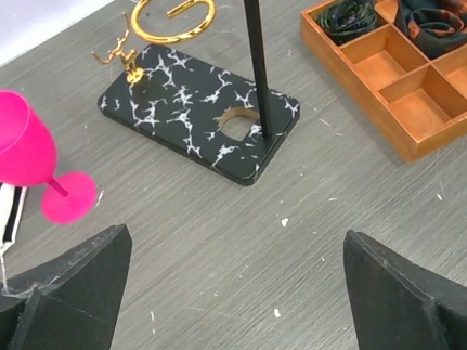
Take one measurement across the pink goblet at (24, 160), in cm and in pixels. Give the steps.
True span ≈ 7.0 cm
Opposite edges: (8, 184), (47, 128)
Span in the image = √((47 - 8)² + (184 - 128)²) = 68 px
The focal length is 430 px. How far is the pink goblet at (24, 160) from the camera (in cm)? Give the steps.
Distance from the camera = focal length · true span / span in the image = 430 · 7.0 / 68 = 44.3 cm
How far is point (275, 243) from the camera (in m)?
0.493
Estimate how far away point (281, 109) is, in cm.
55.7
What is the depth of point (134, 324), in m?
0.468
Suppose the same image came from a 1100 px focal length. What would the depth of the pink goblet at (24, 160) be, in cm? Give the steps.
Distance from the camera = focal length · true span / span in the image = 1100 · 7.0 / 68 = 113.2 cm
